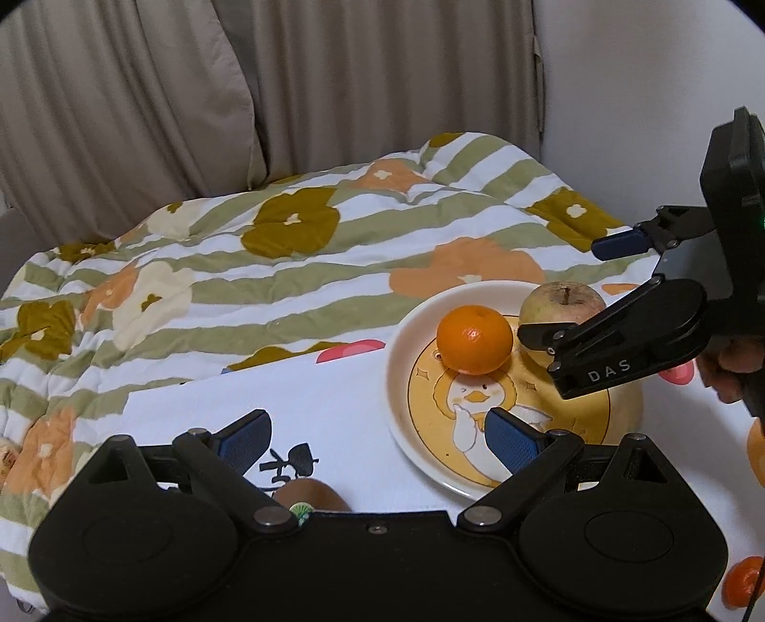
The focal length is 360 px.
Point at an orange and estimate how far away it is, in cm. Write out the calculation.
Pixel: (474, 338)
Edge pixels: (474, 305), (474, 374)
Span in the image = 374 - 305 = 69 px
True span ~ 5.2 cm
Distance = focal length * true span / span in the image = 360 * 5.2 / 69 = 27.1 cm
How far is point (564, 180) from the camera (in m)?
1.116
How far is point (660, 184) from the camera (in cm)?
67.9
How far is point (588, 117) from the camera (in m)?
0.854
